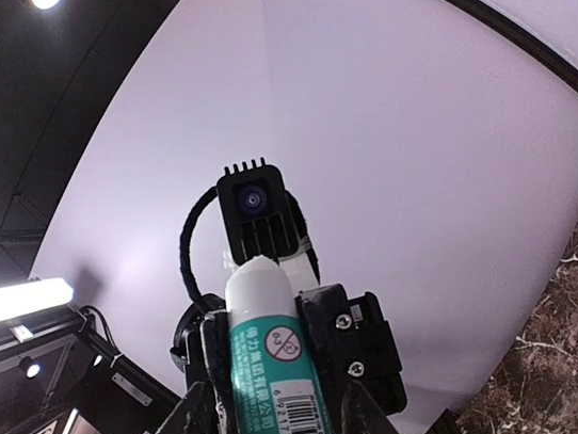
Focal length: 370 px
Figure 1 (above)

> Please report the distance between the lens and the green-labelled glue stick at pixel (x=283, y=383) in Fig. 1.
0.08 m
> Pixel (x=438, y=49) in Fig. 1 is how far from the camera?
0.62 m
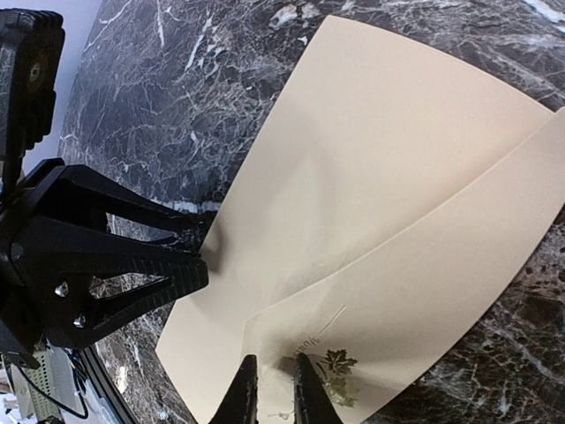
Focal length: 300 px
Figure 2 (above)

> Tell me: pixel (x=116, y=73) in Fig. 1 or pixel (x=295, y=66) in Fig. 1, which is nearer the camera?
pixel (x=295, y=66) in Fig. 1
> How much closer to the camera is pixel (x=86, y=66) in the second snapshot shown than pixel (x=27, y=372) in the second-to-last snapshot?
2.43 m
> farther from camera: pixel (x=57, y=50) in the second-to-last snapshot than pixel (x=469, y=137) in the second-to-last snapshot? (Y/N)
Y
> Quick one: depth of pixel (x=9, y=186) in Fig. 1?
2.34 m
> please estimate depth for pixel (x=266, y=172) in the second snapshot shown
0.13 m
